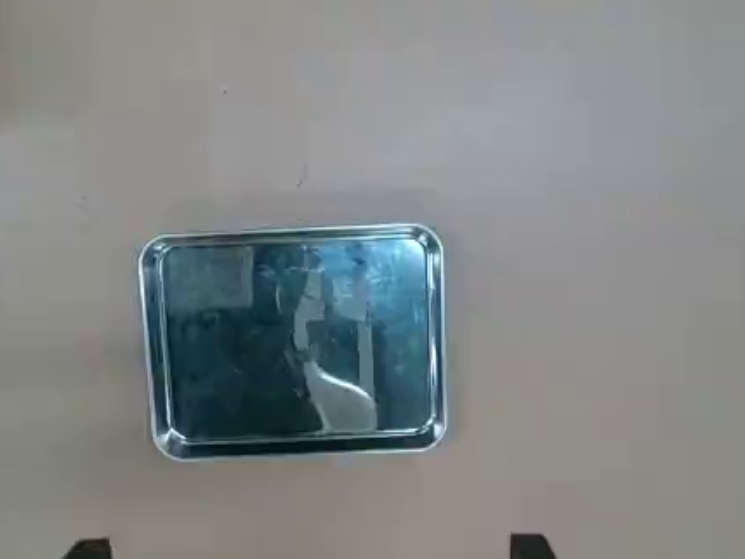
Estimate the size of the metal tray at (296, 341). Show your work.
Actual size ≈ 26.8 cm
Edge pixels: (146, 347), (442, 336)
Apparent size = √((442 - 146)² + (347 - 336)²) = 296 px
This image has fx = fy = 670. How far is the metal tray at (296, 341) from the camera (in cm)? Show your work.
Distance = focal length · actual size / apparent size = 670 · 26.8 / 296 = 60.7 cm
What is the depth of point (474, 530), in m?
0.633
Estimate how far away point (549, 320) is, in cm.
60.9
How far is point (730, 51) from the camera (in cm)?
58.0
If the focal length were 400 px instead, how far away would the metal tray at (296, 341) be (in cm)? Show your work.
Distance = focal length · actual size / apparent size = 400 · 26.8 / 296 = 36.2 cm
